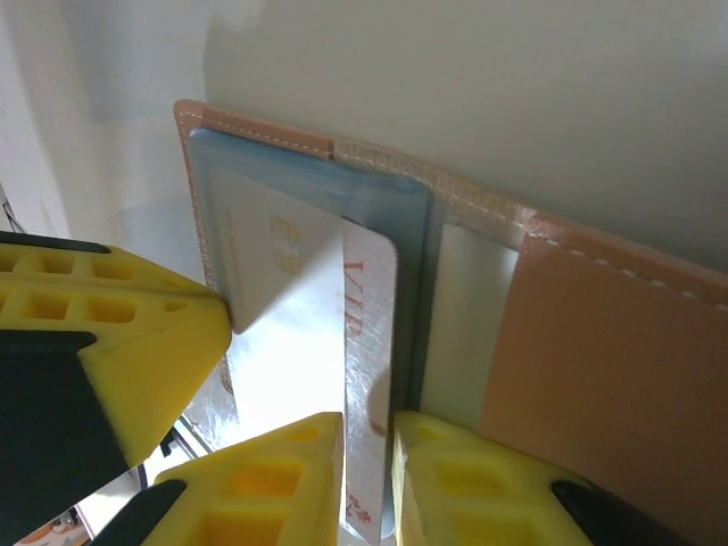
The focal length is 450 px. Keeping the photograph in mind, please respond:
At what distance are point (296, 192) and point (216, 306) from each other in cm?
4.9

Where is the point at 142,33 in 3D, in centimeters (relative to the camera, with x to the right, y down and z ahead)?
(-6.3, -6.9, 12.7)

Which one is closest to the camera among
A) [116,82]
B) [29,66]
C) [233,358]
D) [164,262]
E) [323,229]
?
[323,229]

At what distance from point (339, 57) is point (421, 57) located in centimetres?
1.8

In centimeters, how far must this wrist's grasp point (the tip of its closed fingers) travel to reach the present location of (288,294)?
3.4

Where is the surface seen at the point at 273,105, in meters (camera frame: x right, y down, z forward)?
(-0.019, -0.036, 0.096)

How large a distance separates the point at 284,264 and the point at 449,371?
0.039 m

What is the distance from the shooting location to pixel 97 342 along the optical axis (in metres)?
0.090

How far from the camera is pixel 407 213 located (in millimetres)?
70

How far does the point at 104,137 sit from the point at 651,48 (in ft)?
0.650

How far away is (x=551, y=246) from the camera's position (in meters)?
0.058

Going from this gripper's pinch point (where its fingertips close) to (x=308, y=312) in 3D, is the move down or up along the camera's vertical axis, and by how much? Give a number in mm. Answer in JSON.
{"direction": "up", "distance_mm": 26}

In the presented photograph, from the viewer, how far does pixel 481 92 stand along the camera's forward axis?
0.061 meters

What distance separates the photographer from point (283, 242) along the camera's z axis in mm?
90

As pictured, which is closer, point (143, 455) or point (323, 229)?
point (323, 229)

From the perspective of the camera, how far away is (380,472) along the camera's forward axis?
0.305 feet

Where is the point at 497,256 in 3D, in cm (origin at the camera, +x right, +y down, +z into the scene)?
(2.0, -0.2, 6.6)

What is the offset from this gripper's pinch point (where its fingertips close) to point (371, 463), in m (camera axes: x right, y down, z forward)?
(0.001, 0.007, 0.001)

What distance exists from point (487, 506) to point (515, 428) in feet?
0.050

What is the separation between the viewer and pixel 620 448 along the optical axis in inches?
2.37

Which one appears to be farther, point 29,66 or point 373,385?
point 29,66

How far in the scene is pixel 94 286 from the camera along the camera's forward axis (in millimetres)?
108

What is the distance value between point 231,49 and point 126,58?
6.4cm

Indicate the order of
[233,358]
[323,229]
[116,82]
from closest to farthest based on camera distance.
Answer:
[323,229]
[233,358]
[116,82]

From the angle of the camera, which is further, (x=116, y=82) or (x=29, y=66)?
(x=29, y=66)

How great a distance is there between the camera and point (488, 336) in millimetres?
70

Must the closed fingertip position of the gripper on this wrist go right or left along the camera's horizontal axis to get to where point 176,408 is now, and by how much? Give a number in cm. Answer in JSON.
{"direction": "left", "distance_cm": 4.7}
